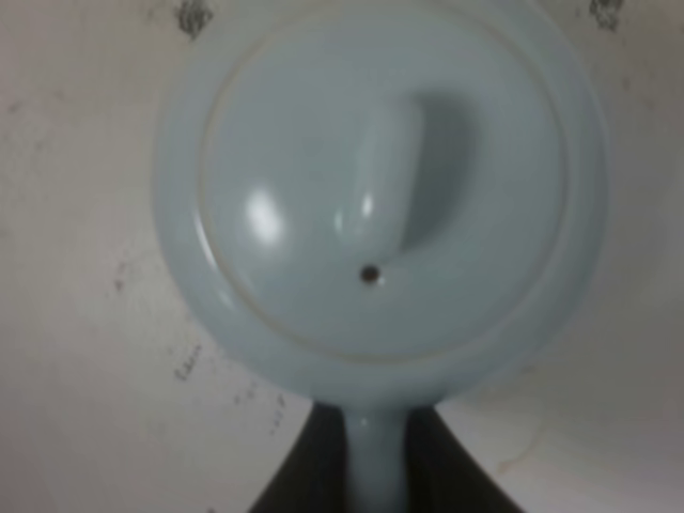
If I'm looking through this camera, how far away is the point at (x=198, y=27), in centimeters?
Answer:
16.4 cm
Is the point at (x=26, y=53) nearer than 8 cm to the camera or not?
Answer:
no
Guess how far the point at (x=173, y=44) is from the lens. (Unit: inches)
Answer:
6.5 in
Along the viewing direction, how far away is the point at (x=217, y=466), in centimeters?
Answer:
17.7 cm
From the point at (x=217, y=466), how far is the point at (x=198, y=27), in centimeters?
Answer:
11.5 cm
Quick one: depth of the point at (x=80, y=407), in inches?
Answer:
7.2 in
